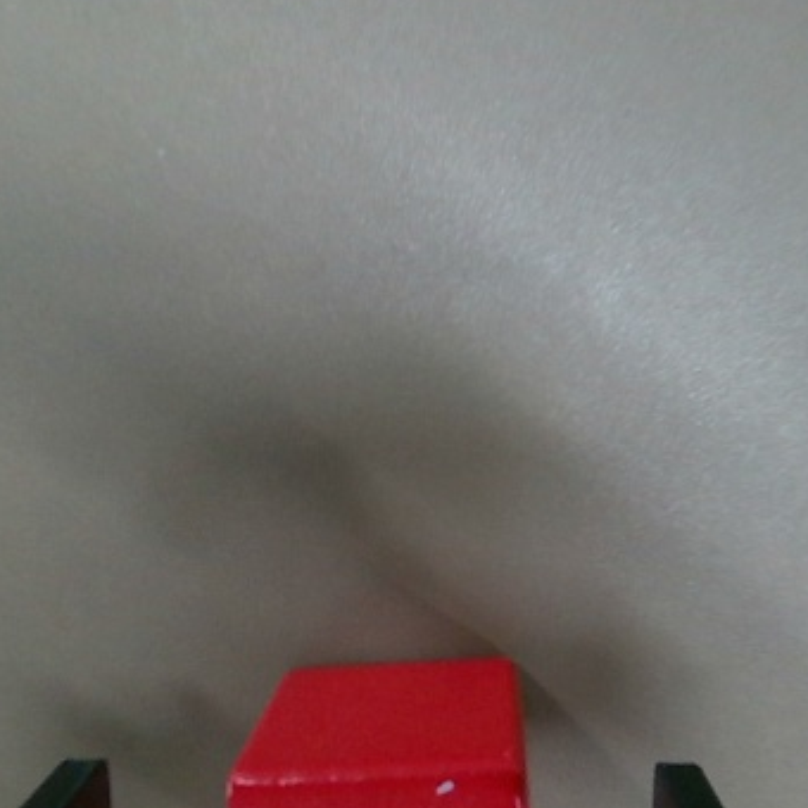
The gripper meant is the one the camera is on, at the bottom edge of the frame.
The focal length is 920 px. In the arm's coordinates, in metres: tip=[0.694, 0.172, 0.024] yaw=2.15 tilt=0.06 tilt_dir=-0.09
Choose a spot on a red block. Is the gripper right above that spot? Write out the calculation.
Red block: at (379, 806)
Where the gripper would land: (384, 784)
Gap right in the picture: about 0.001 m
Gap up in the picture: about 0.004 m
Picture right, in the arm's axes = (cos(yaw), sin(yaw)) = (cos(2.15), sin(2.15)) = (-0.547, 0.837)
Picture up, in the arm's axes = (-sin(yaw), cos(yaw)) = (-0.837, -0.547)
Move = gap right * picture right + gap up * picture up = 0.001 * (-0.547, 0.837) + 0.004 * (-0.837, -0.547) = (-0.004, -0.001) m
Goal = tip + move = (0.694, 0.172) + (-0.004, -0.001) = (0.690, 0.171) m
Distance to move = sqrt((-0.004)^2 + (-0.001)^2) = 0.004 m
Lined up (within 0.02 m)? 0.004 < 0.02, so yes
